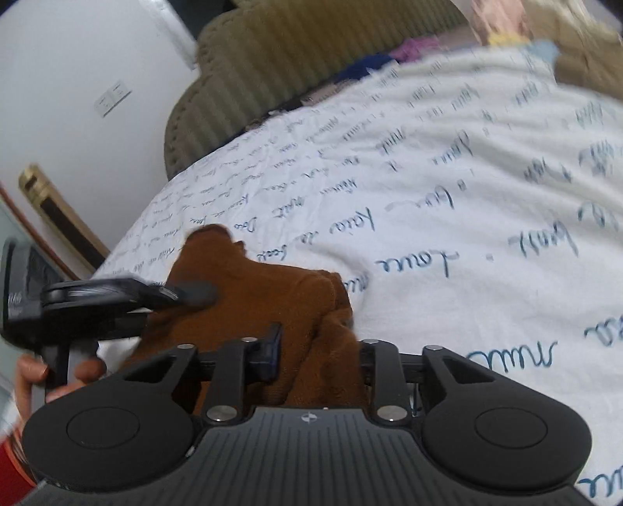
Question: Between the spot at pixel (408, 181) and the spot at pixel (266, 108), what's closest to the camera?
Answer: the spot at pixel (408, 181)

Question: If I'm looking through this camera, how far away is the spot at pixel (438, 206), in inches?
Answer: 7.2 inches

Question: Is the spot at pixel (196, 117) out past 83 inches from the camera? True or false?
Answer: false

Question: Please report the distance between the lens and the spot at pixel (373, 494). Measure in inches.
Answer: 1.4 inches

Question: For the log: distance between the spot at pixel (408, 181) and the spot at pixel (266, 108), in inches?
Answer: 46.5 inches

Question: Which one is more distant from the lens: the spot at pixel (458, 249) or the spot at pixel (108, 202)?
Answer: the spot at pixel (108, 202)

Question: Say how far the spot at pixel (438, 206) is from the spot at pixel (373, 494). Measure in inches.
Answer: 7.2 inches

